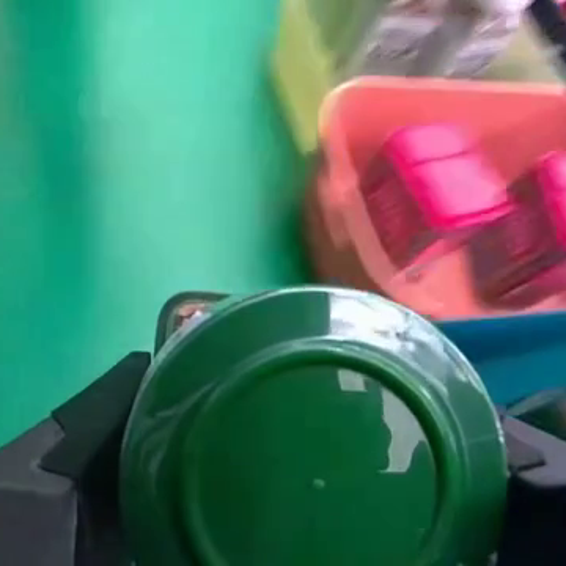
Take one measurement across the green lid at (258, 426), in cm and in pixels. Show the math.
Physical span ≈ 4.3 cm
Edges: (129, 426), (497, 426)
Span in pixels = 497 - 129 = 368 px
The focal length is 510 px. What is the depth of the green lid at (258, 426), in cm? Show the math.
Depth = focal length * physical span / span in pixels = 510 * 4.3 / 368 = 6.0 cm
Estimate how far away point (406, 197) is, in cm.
27.6
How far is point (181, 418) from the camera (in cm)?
6.1
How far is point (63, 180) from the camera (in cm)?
31.6
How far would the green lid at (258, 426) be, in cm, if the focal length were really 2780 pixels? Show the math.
Depth = focal length * physical span / span in pixels = 2780 * 4.3 / 368 = 32.5 cm
